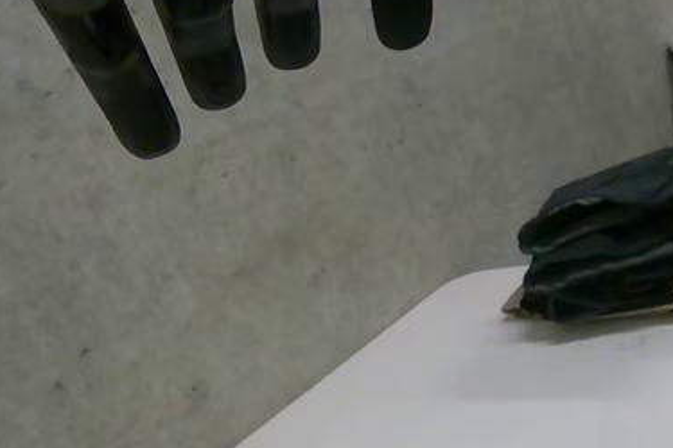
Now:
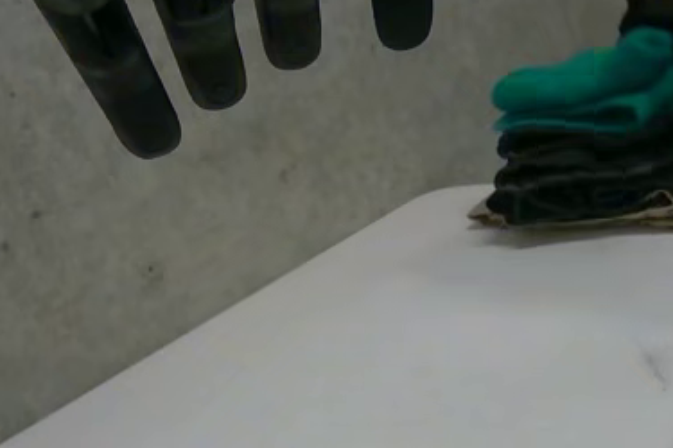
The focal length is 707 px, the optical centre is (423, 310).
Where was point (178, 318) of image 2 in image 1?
[224, 433]
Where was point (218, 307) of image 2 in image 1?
[261, 418]
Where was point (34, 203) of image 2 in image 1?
[83, 340]
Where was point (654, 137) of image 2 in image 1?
out of view
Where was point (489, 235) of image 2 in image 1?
[523, 329]
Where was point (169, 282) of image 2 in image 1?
[214, 399]
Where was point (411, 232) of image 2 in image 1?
[444, 325]
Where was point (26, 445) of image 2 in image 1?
out of view
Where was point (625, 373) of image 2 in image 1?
out of view
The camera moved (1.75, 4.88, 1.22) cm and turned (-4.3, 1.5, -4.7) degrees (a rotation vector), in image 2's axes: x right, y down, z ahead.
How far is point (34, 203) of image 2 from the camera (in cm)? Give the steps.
Match in image 1: (83, 340)
Lens distortion: small
Corrected for the turn = (83, 340) rotated by (4.3, -1.5, 4.7) degrees = (60, 258)
Shift in y = 258 - 203 = 55 px
Pixels from centre = 258 - 310 = -52 px
Depth = (focal length * move down - pixels from centre * move ahead) / shift = (707 * 4.88 - (-52) * 1.22) / 55 = (3450.16 - (-63.44)) / 55 = 3513.6 / 55 = 63.9 cm
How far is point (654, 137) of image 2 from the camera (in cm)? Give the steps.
Match in image 1: out of view, so can't triangulate
Depth by eye: about 58.8 cm
